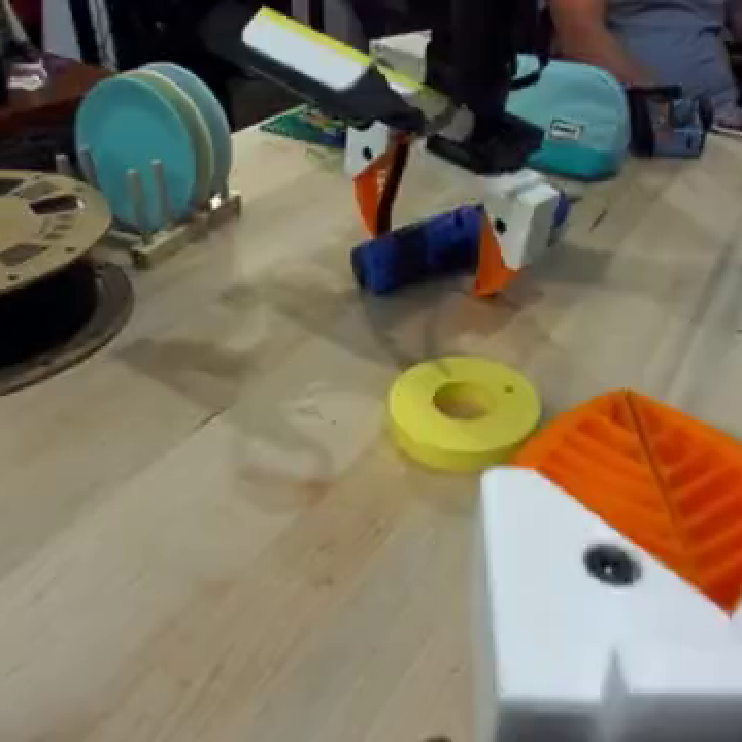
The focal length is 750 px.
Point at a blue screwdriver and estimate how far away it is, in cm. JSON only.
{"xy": [421, 248], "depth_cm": 56.0}
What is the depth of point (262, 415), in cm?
44.2
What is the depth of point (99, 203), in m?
0.514
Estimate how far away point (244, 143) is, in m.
0.812
